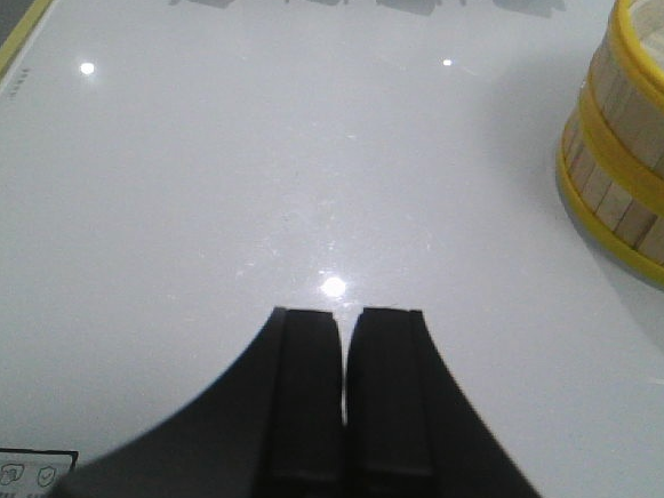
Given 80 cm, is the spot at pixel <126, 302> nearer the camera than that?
yep
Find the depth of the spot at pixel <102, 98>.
About 49.8 cm from the camera.
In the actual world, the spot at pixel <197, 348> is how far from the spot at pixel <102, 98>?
Just about 26.9 cm.
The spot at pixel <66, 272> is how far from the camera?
39.2 cm or so.
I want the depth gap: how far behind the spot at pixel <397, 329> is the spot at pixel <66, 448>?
21.9 cm more distance.
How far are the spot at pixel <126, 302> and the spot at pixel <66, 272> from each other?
I'd say 5.2 cm.
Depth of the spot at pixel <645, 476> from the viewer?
Somewhere near 30.3 cm.
